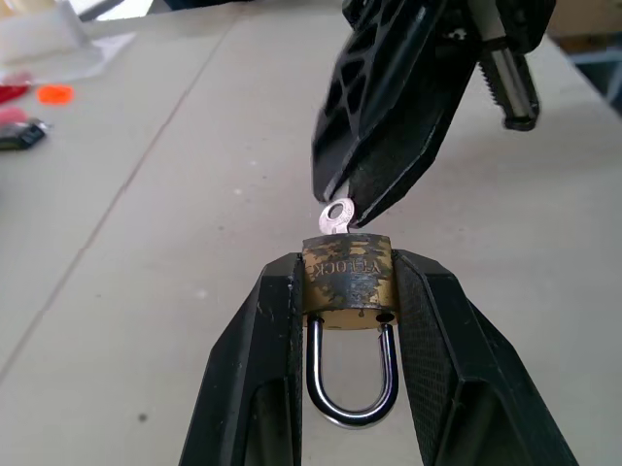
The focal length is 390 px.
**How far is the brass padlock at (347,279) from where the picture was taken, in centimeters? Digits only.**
9.0

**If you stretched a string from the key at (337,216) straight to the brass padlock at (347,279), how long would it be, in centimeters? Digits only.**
2.3

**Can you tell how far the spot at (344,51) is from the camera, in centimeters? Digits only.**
12.0

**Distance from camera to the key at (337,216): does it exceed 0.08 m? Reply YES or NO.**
YES.

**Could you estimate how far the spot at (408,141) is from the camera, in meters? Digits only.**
0.101

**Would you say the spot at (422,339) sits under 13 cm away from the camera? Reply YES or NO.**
YES.

